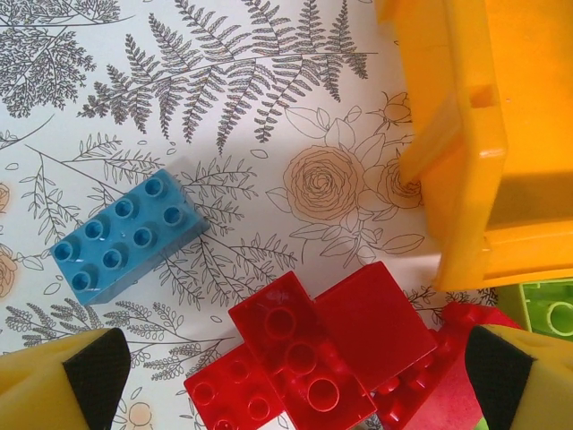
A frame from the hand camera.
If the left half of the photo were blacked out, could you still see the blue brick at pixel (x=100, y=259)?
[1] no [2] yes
1
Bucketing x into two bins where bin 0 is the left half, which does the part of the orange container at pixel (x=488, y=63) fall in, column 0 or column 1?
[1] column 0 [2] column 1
2
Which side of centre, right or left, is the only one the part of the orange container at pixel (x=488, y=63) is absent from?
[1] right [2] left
2
